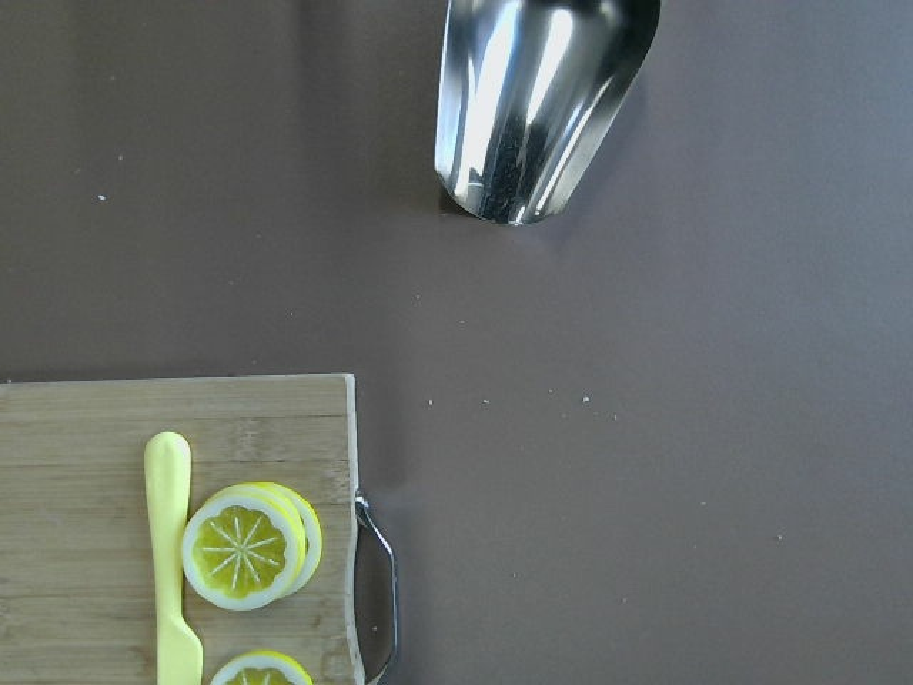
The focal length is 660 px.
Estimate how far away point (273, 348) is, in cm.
34.9
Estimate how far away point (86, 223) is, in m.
0.353
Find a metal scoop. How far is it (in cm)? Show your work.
Pixel: (537, 72)
Endpoints: (438, 112), (616, 112)
Apparent span = 616 - 438 = 178 px
Physical span ≈ 8.5 cm
Distance = focal length * physical span / apparent span = 660 * 8.5 / 178 = 31.5 cm
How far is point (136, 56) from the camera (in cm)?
35.1
